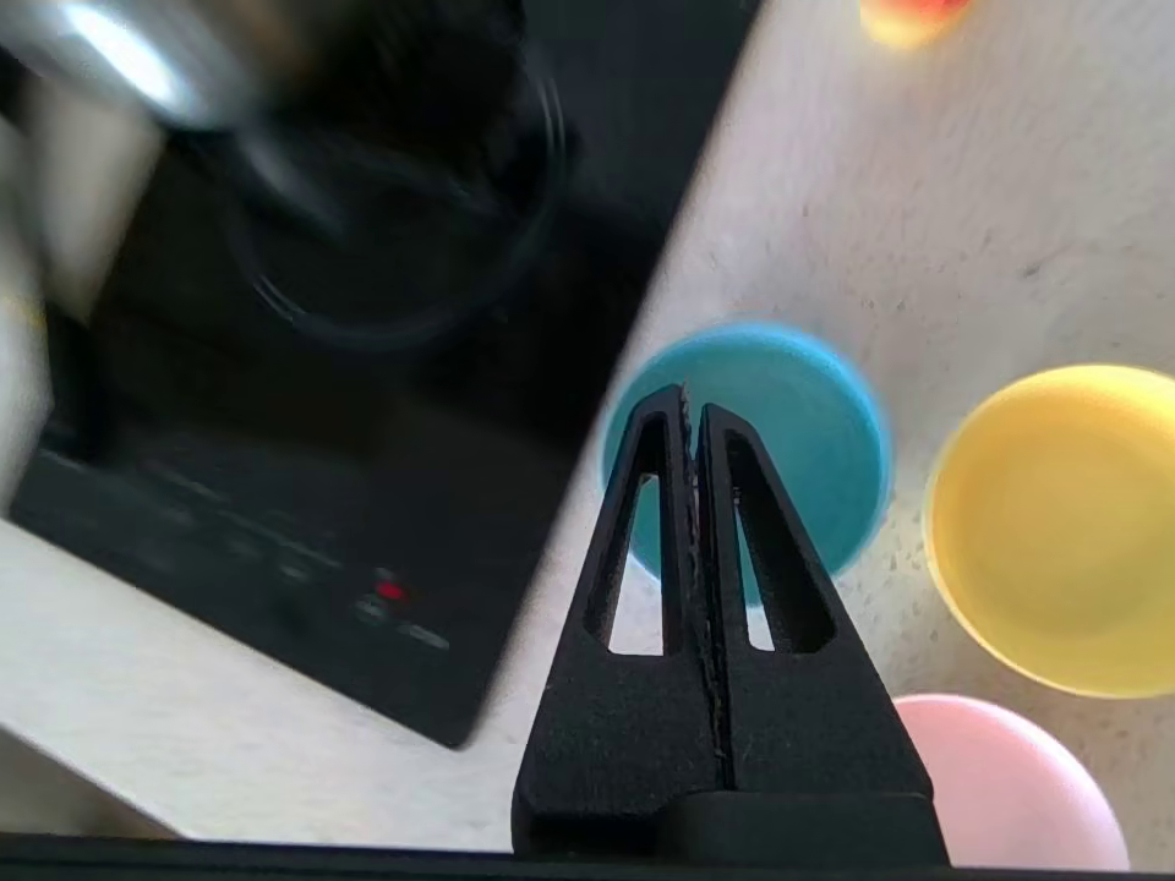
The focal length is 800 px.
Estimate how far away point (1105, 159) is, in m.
0.34
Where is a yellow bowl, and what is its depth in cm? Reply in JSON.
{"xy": [1109, 525], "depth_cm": 32.5}
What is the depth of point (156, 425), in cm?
39.9
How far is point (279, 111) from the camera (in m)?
0.40
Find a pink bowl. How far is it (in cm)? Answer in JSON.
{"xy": [1016, 783], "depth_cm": 30.7}
